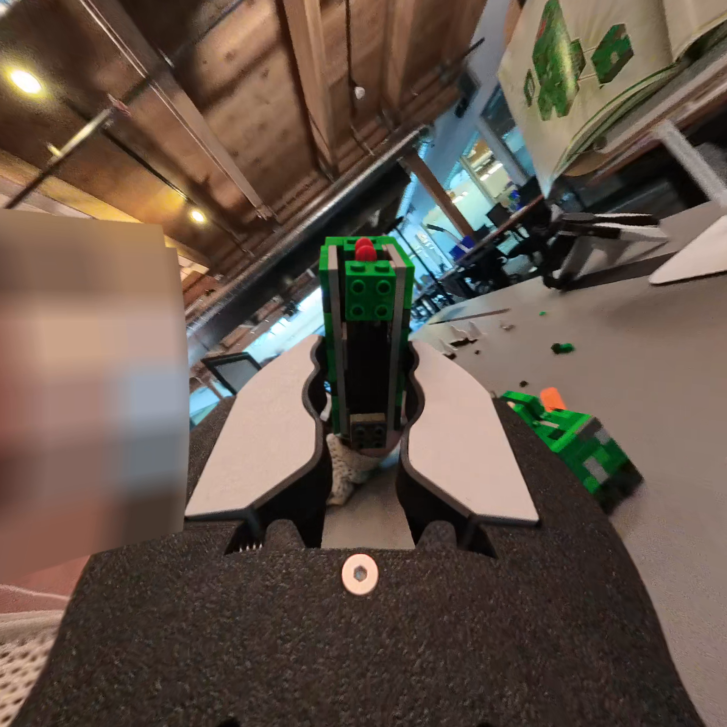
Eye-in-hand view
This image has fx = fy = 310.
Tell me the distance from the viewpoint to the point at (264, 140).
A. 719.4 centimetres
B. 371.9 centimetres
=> B.
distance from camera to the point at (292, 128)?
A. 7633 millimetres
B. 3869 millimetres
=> B.
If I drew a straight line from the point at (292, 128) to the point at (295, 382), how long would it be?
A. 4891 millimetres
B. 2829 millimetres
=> A.
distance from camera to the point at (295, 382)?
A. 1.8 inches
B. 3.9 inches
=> B.
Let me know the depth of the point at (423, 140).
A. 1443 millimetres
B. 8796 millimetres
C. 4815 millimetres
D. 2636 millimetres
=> C.
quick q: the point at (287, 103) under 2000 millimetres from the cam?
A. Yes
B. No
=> B.
